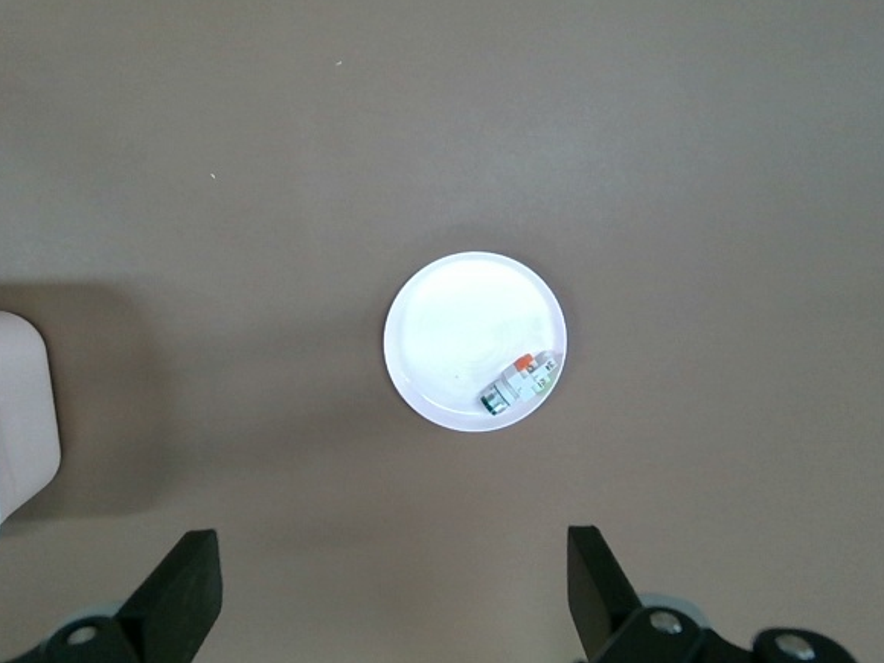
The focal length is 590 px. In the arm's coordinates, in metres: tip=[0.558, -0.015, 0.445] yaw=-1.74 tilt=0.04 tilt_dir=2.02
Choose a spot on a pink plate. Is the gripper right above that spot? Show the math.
Pink plate: pixel (454, 323)
Spot straight below the gripper: (432, 321)
Error right in the picture ≈ 0.023 m
Error up in the picture ≈ -0.002 m
Picture right, in the arm's axes = (cos(yaw), sin(yaw)) = (cos(-1.74), sin(-1.74)) = (-0.168, -0.986)
Picture up, in the arm's axes = (-sin(yaw), cos(yaw)) = (0.986, -0.168)
Move = error right · picture right + error up · picture up = 0.023 · (-0.168, -0.986) + (-0.002) · (0.986, -0.168) = (-0.006, -0.022) m
Target = tip + move = (0.558, -0.015) + (-0.006, -0.022) = (0.552, -0.037) m
Distance to move = √((-0.006)² + (-0.022)²) = 0.023 m
Lined up (within 0.02 m)? 0.023 ≥ 0.02, so no
